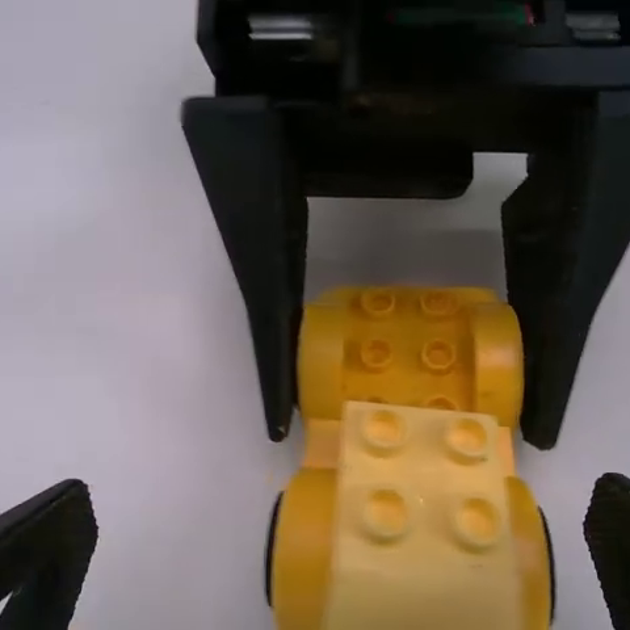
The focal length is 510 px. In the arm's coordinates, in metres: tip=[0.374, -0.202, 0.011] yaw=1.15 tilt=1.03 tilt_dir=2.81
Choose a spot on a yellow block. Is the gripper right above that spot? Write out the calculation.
Yellow block: at (425, 579)
Spot straight below the gripper: (344, 509)
Error right in the image ≈ 0.014 m
Error up in the image ≈ -0.012 m
Image right, in the arm's axes = (cos(yaw), sin(yaw)) = (cos(1.15), sin(1.15)) = (0.408, 0.913)
Image up, in the arm's axes = (-sin(yaw), cos(yaw)) = (-0.913, 0.408)
Move = error right × image right + error up × image up = 0.014 × (0.408, 0.913) + (-0.012) × (-0.913, 0.408) = (0.017, 0.008) m
Goal = tip + move = (0.374, -0.202) + (0.017, 0.008) = (0.391, -0.194) m
Distance to move = √(0.017² + 0.008²) = 0.019 m
Lined up (within 0.02 m)? 0.019 < 0.02, so yes
